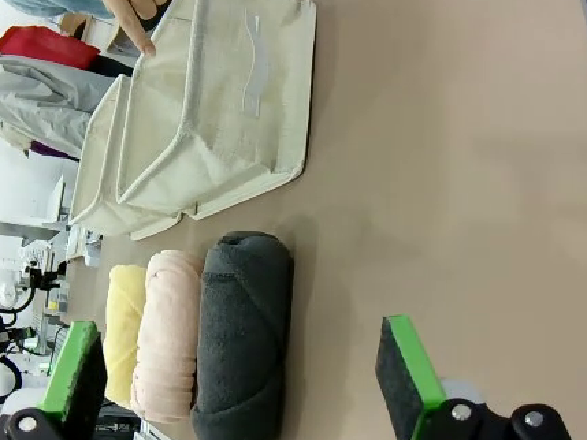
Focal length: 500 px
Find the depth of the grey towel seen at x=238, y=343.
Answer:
41.0 centimetres.
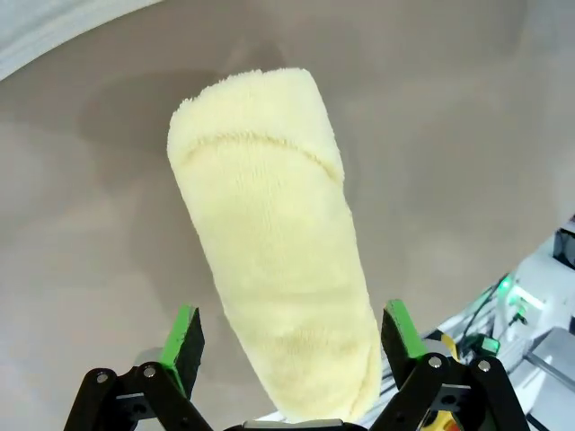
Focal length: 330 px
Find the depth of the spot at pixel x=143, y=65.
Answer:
16.1 centimetres.
